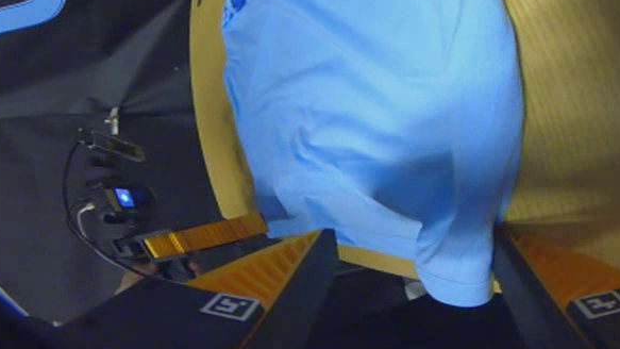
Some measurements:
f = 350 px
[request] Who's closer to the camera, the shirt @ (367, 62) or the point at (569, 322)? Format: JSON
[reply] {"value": "point at (569, 322)"}
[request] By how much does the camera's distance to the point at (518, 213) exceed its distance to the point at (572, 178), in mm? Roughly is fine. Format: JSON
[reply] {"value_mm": 29}
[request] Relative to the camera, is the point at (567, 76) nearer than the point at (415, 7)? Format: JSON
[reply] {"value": true}
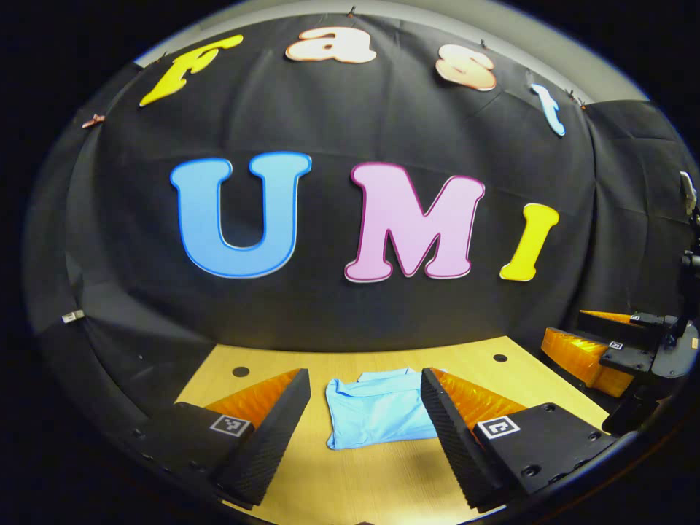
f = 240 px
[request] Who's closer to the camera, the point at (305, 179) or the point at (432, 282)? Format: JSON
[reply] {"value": "point at (305, 179)"}
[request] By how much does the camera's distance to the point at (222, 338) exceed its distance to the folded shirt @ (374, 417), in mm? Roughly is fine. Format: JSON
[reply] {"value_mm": 204}
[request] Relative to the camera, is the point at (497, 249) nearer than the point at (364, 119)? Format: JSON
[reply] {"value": false}
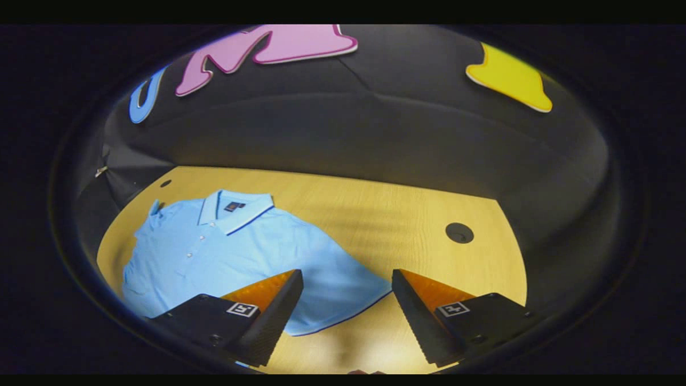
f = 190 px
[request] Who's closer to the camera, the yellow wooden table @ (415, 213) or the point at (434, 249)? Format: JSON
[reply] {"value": "point at (434, 249)"}
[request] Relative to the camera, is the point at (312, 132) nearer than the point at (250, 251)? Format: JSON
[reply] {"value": false}
